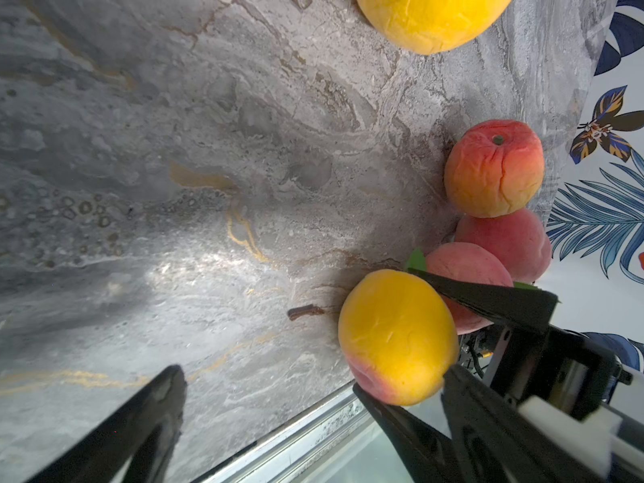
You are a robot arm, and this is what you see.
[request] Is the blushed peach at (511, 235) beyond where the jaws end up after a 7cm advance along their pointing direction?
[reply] yes
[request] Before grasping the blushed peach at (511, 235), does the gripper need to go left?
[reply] no
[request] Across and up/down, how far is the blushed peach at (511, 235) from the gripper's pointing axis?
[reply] 16.6cm to the right, 2.0cm down
